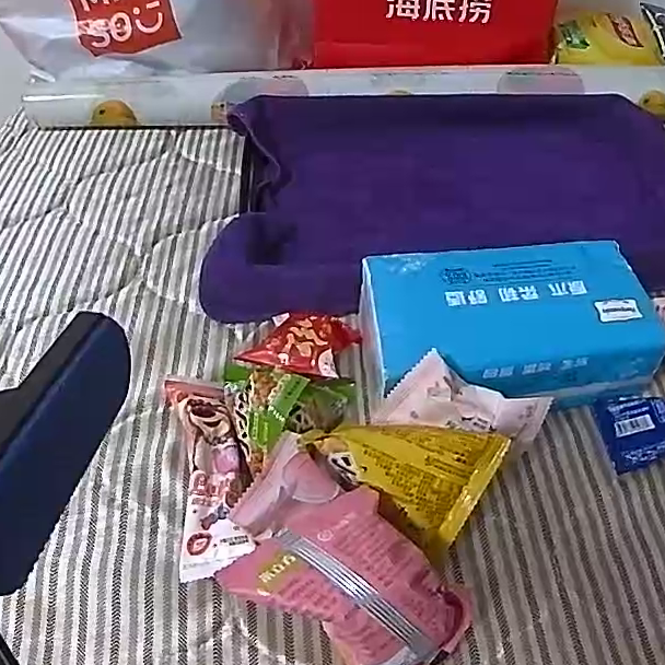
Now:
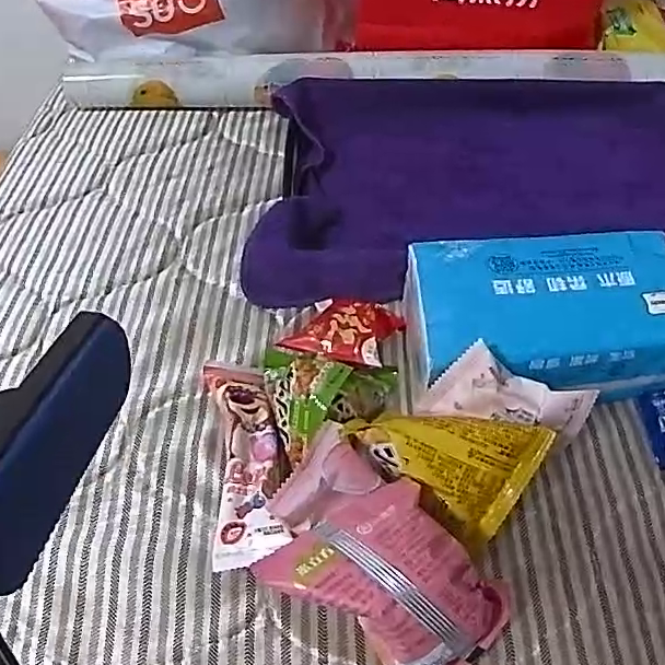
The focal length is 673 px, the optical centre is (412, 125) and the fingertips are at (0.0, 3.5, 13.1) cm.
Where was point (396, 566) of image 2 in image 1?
[358, 572]
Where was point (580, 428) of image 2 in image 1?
[535, 434]
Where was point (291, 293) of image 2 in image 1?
[249, 308]
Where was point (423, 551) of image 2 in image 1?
[383, 557]
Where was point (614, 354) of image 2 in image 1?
[566, 362]
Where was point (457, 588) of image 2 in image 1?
[418, 593]
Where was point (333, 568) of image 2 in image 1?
[295, 574]
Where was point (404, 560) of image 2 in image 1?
[365, 566]
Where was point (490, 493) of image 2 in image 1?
[448, 500]
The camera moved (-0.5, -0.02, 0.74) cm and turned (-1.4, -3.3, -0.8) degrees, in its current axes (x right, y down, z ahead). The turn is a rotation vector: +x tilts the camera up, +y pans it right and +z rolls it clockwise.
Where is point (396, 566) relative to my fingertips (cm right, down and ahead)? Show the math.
Same point in image 1: (358, 572)
Lens distortion: too large to triangulate
Estimated depth ≈ 21.3 cm
Right of the camera ≈ -0.6 cm
Down from the camera ≈ 16.5 cm
From the fingertips = (right, down, depth) − fingertips = (-0.6, 16.5, 21.3) − (0.0, 3.5, 13.1) = (-0.6, 13.0, 8.2) cm
Between the fingers? no
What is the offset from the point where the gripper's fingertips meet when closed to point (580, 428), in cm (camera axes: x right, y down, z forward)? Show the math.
Same point in image 1: (535, 434)
Lens distortion: too large to triangulate
Estimated depth ≈ 29.4 cm
Right of the camera ≈ 8.1 cm
Down from the camera ≈ 14.6 cm
From the fingertips = (right, down, depth) − fingertips = (8.1, 14.6, 29.4) − (0.0, 3.5, 13.1) = (8.1, 11.1, 16.3) cm
Between the fingers? no
